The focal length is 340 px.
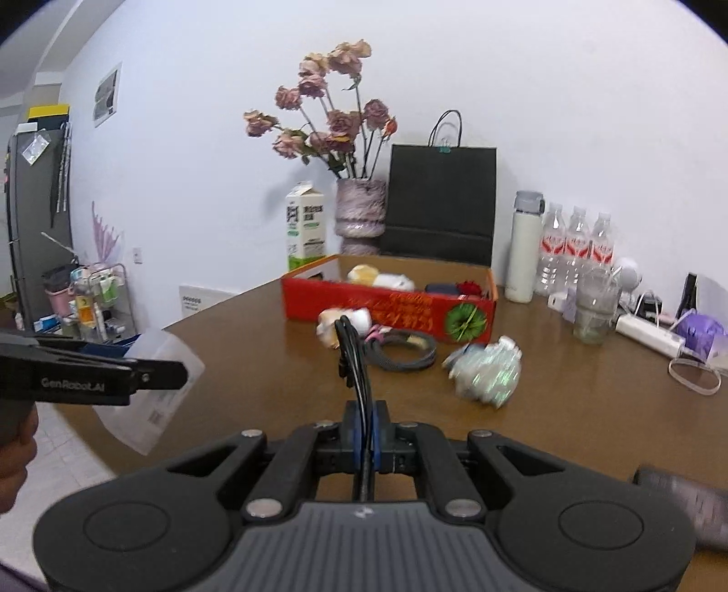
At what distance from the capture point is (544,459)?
2.83 inches

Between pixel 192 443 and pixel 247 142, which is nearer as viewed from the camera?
pixel 192 443

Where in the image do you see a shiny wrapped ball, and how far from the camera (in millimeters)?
(489, 371), 316 millimeters

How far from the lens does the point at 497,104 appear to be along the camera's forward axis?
65.0cm

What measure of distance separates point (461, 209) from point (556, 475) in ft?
2.347

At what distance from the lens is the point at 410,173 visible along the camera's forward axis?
71.4cm

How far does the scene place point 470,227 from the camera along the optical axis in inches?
27.30

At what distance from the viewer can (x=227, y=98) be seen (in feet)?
3.061

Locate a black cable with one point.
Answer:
(352,355)

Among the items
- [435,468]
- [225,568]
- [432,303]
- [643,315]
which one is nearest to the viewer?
[225,568]

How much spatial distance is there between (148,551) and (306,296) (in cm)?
49.3

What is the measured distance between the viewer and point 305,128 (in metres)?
0.863

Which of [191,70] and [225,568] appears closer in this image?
[225,568]

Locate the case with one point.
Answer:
(150, 405)

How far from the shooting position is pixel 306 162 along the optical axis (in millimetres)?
735

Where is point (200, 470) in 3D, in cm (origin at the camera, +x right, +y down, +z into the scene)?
(-4.1, 3.5, 7.1)

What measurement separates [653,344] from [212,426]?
2.270ft

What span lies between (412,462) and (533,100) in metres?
0.876

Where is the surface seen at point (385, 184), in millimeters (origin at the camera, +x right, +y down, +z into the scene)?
(48, -358, 788)

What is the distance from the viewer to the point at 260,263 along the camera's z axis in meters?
1.115
